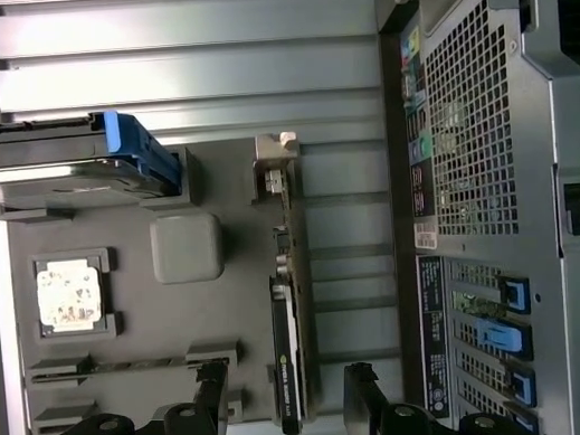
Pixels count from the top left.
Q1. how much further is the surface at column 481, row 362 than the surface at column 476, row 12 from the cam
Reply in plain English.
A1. The surface at column 481, row 362 is farther from the camera than the surface at column 476, row 12 by 5.5 centimetres.

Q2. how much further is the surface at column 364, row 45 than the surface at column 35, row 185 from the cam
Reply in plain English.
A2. The surface at column 364, row 45 is farther from the camera than the surface at column 35, row 185 by 15.2 centimetres.

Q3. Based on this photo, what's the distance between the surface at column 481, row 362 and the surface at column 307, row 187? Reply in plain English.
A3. Between the surface at column 481, row 362 and the surface at column 307, row 187, the distance is 16.6 centimetres.

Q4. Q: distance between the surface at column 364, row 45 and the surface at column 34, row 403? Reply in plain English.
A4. The direct distance between the surface at column 364, row 45 and the surface at column 34, row 403 works out to 36.2 centimetres.

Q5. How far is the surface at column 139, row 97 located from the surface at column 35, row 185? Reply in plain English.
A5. The surface at column 139, row 97 and the surface at column 35, row 185 sit about 16.0 centimetres from each other.

